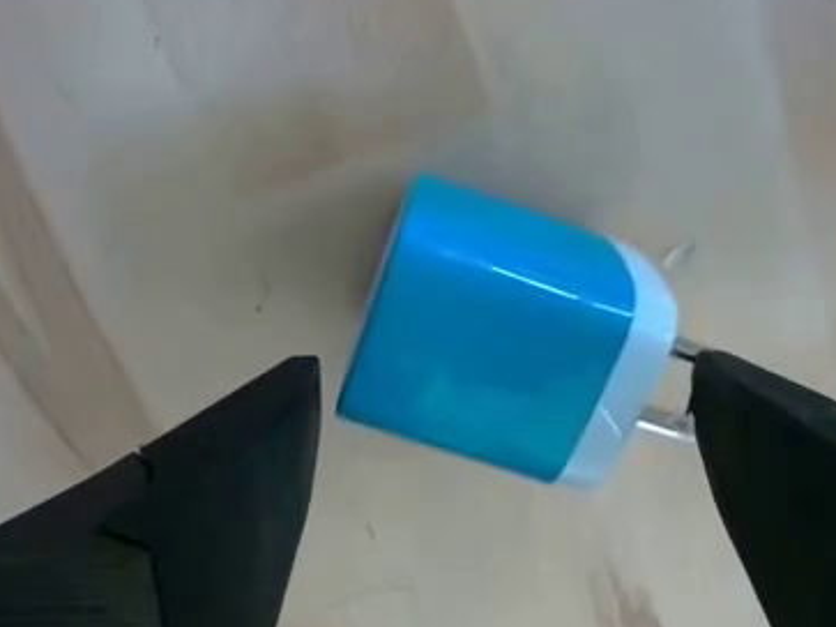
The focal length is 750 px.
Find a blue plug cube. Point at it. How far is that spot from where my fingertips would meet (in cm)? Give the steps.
Where the fingertips would meet: at (527, 400), depth ~ 10.9 cm
Blue plug cube: at (487, 356), depth ~ 10.1 cm
Forward = object depth - fingertip depth = 10.1 - 10.9 = -0.8 cm
Right of the fingertips ~ -0.6 cm
Down from the fingertips ~ -0.7 cm
Total distance = sqrt(forward**2 + right**2 + down**2) = sqrt((-0.8)**2 + (-0.6)**2 + (-0.7)**2) = 1.2 cm
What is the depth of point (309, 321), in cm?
13.3
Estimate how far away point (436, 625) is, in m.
0.156
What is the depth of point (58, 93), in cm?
11.9
